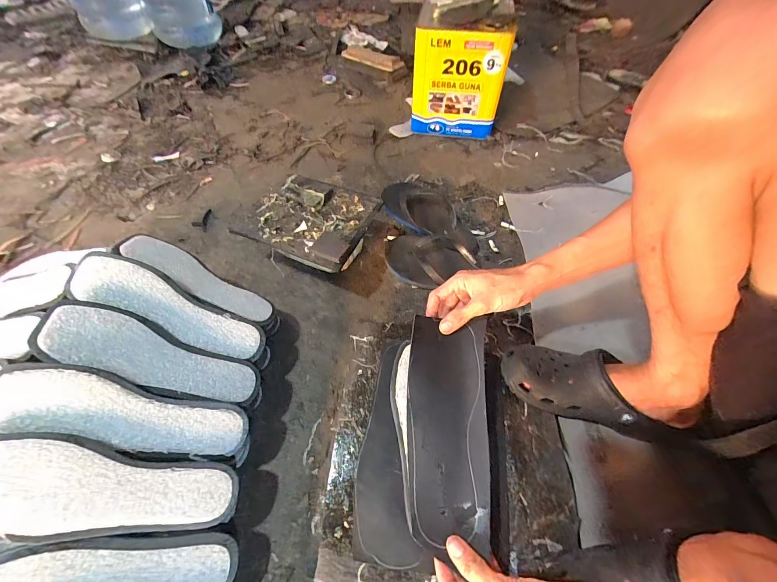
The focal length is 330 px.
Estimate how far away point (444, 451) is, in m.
0.402
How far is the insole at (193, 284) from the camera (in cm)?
51.8
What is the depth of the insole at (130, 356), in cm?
42.9
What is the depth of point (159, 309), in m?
0.454
